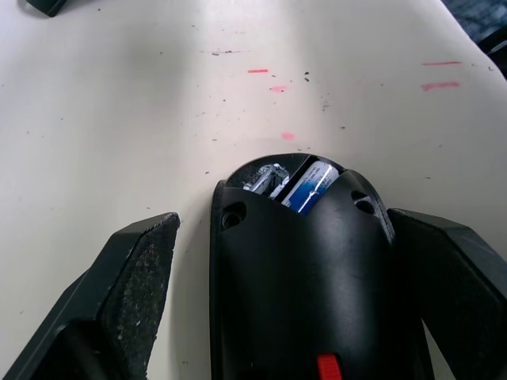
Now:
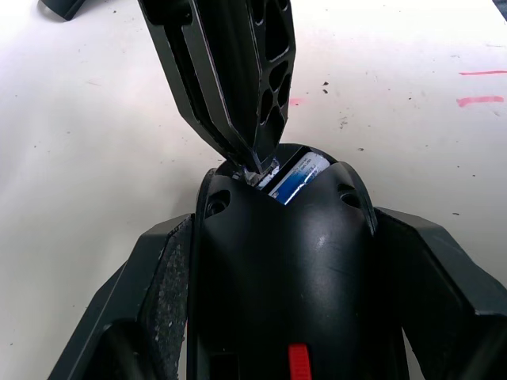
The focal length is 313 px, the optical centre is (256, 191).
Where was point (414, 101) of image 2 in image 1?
[386, 87]
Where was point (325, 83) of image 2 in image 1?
[306, 73]
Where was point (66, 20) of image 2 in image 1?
[50, 16]
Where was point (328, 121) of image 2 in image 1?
[311, 105]
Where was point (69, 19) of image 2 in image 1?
[52, 15]
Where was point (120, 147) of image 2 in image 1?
[118, 132]
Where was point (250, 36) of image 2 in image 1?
moved
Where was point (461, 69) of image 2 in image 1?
[423, 60]
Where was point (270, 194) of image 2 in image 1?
moved
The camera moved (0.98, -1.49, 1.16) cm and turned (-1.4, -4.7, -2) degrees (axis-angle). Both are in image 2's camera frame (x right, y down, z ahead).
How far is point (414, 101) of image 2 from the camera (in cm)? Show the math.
Match in image 1: (386, 87)
Lens distortion: small
Corrected for the turn = (386, 87) rotated by (1.4, 4.7, 2) degrees = (422, 79)
Shift in y = 79 - 101 = -22 px
Pixels from centre = 79 - 191 = -112 px
Depth = (focal length × move down - pixels from centre × move ahead) / shift = (313 × (-1.49) - (-112) × 1.16) / (-22) = (-466.37 - (-129.92)) / (-22) = -336.45 / (-22) = 15.3 cm
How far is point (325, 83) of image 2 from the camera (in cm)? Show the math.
Match in image 1: (306, 73)
Lens distortion: small
Corrected for the turn = (306, 73) rotated by (1.4, 4.7, 2) degrees = (338, 64)
Shift in y = 64 - 83 = -19 px
Pixels from centre = 64 - 191 = -127 px
Depth = (focal length × move down - pixels from centre × move ahead) / shift = (313 × (-1.49) - (-127) × 1.16) / (-19) = (-466.37 - (-147.32)) / (-19) = -319.05 / (-19) = 16.8 cm
